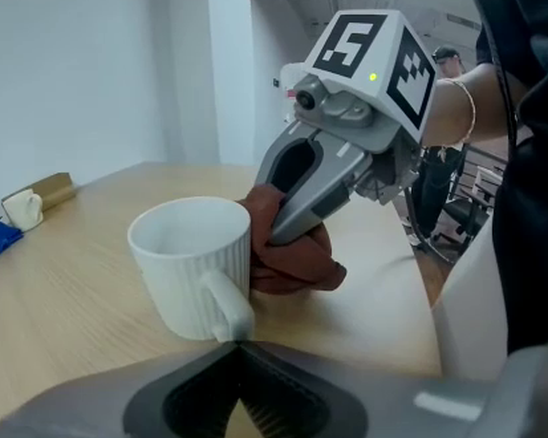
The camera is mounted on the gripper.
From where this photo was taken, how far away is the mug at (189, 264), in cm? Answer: 10.9 cm.
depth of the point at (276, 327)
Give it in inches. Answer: 6.5 in.
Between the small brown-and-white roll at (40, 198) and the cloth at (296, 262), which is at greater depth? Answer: The small brown-and-white roll.
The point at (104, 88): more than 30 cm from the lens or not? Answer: Yes.
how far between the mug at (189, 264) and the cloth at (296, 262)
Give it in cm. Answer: 8.3 cm.
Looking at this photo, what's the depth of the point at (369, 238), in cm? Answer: 30.0 cm.
